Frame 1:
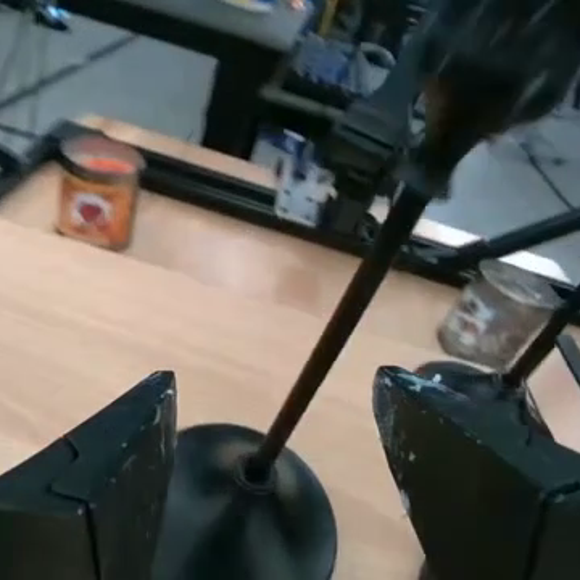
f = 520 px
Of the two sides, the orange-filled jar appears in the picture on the left.
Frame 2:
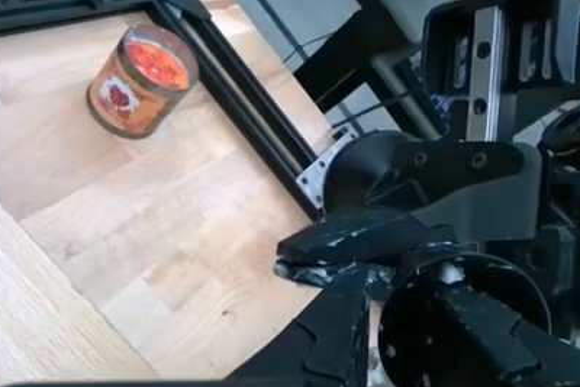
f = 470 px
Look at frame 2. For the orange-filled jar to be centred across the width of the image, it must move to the right.
